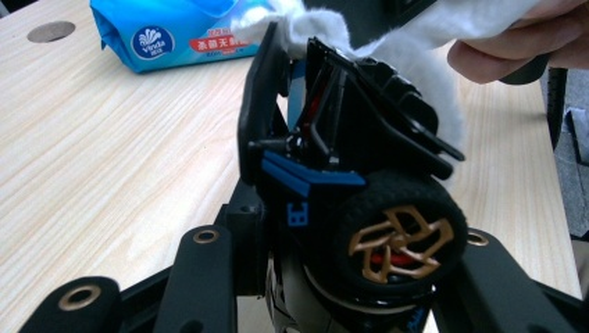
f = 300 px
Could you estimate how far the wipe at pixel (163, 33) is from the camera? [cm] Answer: 26.3 cm
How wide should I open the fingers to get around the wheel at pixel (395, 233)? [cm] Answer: 2.9 cm
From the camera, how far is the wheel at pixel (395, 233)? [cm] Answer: 6.2 cm
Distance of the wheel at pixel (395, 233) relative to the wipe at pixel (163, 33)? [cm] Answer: 27.6 cm
